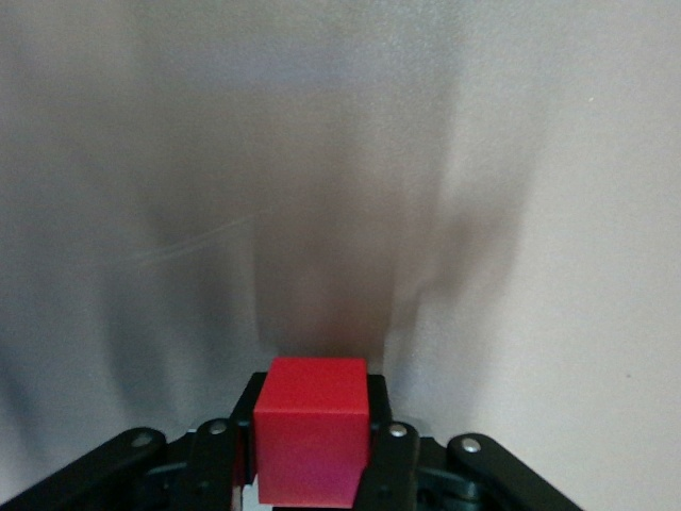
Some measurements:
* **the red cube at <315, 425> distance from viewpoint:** 11.3 cm
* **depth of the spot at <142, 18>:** 12.0 cm
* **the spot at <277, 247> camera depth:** 14.6 cm
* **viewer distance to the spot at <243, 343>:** 16.1 cm
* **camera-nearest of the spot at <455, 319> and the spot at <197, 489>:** the spot at <197, 489>
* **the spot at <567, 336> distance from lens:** 15.3 cm
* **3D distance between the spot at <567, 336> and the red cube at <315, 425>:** 10.1 cm
